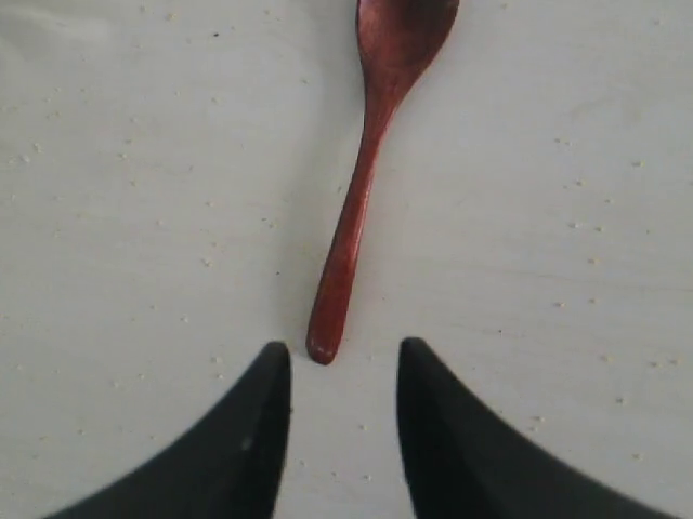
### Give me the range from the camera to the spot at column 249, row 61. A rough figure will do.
Somewhere near 10in.

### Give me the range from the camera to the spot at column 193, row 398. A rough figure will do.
Somewhere near 10in.

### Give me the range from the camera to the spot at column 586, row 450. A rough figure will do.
Somewhere near 9in.

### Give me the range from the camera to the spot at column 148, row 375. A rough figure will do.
Somewhere near 10in.

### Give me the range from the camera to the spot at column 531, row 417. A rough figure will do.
Somewhere near 9in.

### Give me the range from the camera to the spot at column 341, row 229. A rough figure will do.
Somewhere near 9in.

